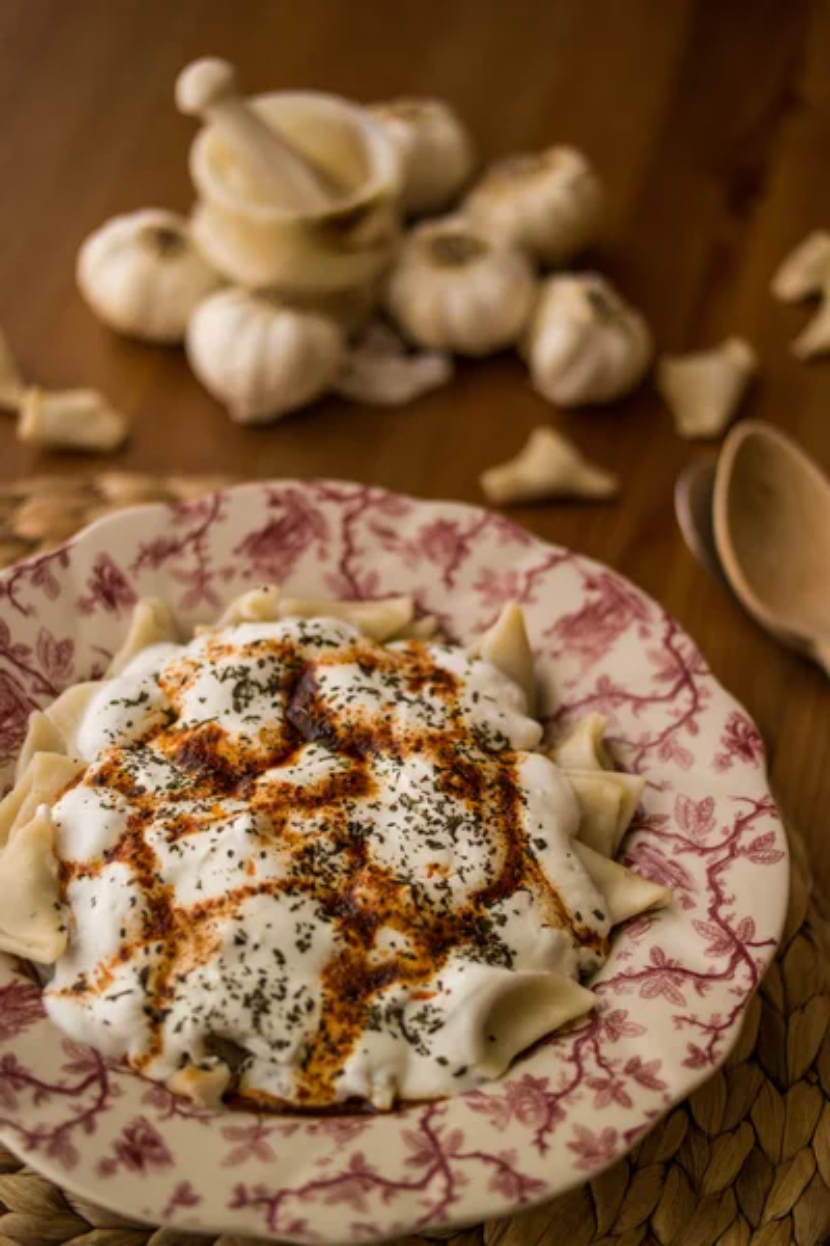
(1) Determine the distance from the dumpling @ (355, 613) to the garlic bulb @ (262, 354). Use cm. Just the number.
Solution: 19.2
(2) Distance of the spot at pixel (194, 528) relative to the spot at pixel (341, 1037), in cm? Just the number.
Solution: 16.7
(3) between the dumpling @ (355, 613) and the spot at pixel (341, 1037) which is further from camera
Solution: dumpling @ (355, 613)
